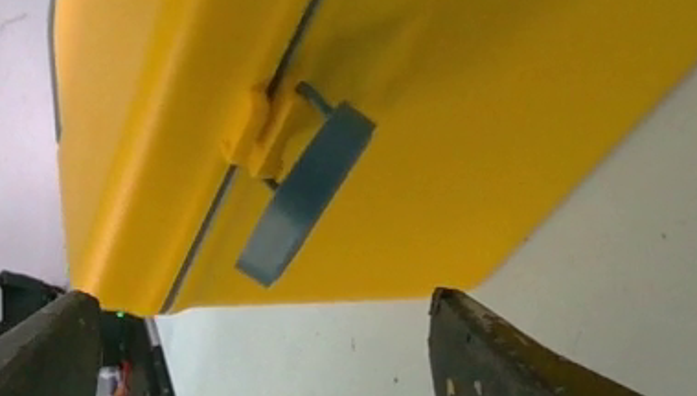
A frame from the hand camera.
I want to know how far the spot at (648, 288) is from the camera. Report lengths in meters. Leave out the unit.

0.246

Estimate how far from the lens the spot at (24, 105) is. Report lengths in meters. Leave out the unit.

0.911

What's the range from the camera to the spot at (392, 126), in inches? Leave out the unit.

8.4

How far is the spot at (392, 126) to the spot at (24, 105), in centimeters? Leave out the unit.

80.9

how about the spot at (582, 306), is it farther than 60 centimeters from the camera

No

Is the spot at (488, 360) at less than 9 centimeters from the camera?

No

